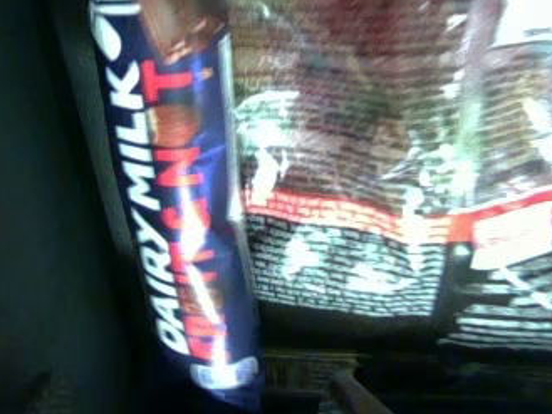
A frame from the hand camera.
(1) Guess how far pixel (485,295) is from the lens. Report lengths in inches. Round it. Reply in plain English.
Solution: Roughly 5 inches.
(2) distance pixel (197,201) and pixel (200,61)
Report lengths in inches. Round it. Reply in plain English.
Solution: I'd say 1 inch.
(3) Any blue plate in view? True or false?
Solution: False.
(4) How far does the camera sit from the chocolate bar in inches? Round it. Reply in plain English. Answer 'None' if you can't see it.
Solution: 4 inches.
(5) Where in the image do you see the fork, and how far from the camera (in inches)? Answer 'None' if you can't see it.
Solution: None
